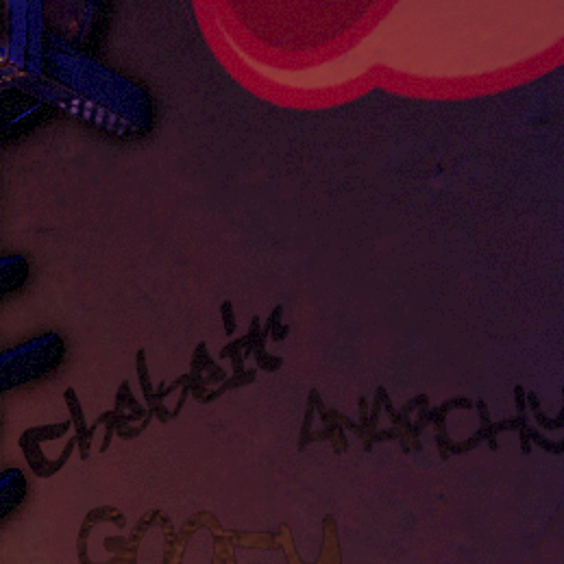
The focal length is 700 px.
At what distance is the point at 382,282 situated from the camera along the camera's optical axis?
2.89 m

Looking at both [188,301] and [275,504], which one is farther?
[188,301]

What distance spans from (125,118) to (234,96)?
0.52 metres

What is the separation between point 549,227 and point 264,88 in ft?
4.75

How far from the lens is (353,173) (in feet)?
9.90

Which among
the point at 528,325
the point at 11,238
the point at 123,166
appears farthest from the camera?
the point at 11,238

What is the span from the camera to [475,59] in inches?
112

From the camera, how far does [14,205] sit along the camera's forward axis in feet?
12.7

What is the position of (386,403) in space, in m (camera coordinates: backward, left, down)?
(-2.81, -0.44, 0.51)

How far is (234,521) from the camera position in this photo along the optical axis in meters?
3.05

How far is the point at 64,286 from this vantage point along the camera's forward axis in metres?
3.65

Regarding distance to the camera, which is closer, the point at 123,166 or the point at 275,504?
the point at 275,504

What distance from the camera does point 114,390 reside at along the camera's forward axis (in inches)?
135

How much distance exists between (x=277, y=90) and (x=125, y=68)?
2.97 ft

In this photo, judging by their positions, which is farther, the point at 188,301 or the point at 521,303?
the point at 188,301

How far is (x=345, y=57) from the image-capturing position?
3108mm

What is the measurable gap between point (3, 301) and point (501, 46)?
279 centimetres

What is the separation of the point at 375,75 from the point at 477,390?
4.63 feet

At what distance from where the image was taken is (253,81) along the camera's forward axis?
330cm

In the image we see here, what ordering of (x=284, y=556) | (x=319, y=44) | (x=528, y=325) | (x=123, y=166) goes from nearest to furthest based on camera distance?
(x=528, y=325) → (x=284, y=556) → (x=319, y=44) → (x=123, y=166)

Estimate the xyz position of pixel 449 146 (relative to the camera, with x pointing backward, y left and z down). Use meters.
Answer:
(-2.84, -0.69, -0.55)

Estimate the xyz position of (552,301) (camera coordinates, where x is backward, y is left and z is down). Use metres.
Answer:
(-2.59, -1.03, 0.08)

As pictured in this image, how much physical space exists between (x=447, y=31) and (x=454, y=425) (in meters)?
1.62
